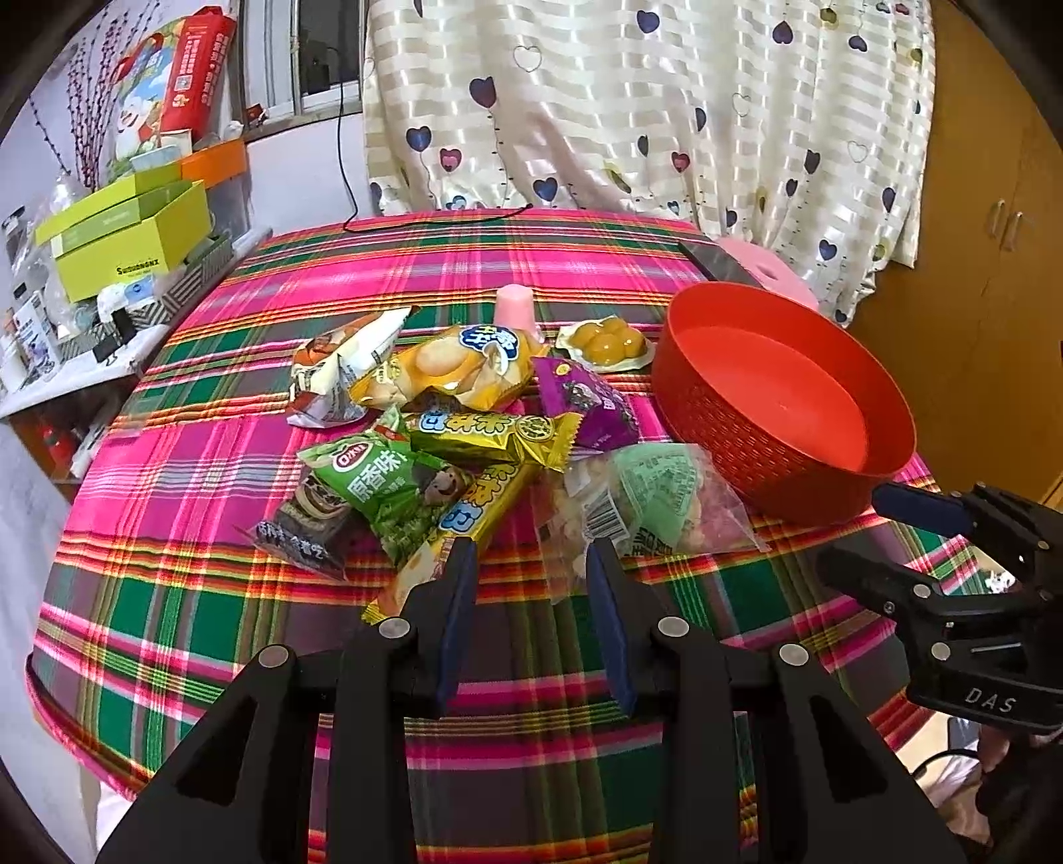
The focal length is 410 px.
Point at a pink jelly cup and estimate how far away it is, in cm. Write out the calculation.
Location: (517, 310)
Opposite edges: (494, 319), (534, 311)
Size in the image = √((534 − 494)² + (319 − 311)²) = 41 px
Physical size ≈ 3.1 cm
Distance = focal length × physical size ÷ size in the image = 410 × 3.1 ÷ 41 = 31.0 cm
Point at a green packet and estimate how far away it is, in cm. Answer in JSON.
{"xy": [392, 486], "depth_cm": 17.7}
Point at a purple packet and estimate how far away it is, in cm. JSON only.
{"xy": [585, 399], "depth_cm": 20.9}
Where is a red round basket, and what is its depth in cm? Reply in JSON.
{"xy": [784, 479], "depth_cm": 19.0}
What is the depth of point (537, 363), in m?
0.233
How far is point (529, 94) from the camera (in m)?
0.470
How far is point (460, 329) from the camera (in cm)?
23.4
